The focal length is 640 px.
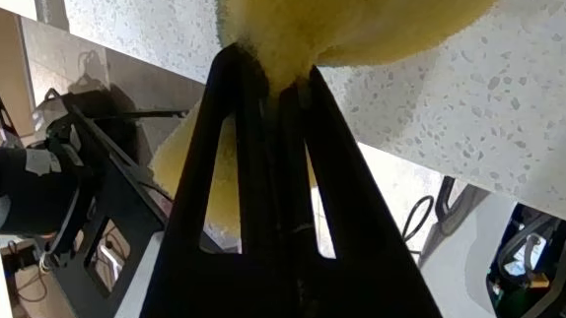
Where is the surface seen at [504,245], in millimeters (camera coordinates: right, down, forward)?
(343, 132, 1065)

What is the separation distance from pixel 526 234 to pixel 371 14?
1.001 meters

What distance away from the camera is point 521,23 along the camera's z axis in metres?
0.227

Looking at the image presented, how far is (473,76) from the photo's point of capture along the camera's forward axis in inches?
9.76

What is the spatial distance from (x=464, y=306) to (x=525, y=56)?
0.980 m

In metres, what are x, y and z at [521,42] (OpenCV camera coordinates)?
(0.082, -0.041, 0.229)

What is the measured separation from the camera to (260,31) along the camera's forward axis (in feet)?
0.381

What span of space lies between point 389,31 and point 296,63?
25 mm

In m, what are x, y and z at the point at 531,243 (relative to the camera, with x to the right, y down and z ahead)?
(0.383, 0.128, 1.060)

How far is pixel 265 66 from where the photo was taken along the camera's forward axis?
115 millimetres

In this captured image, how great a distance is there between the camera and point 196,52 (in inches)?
15.51

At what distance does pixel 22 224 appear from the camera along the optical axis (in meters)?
0.589

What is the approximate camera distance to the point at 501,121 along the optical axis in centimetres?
24.5

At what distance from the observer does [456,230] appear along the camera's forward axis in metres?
1.121

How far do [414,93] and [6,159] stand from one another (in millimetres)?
441

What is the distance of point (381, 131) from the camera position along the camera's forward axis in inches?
11.55
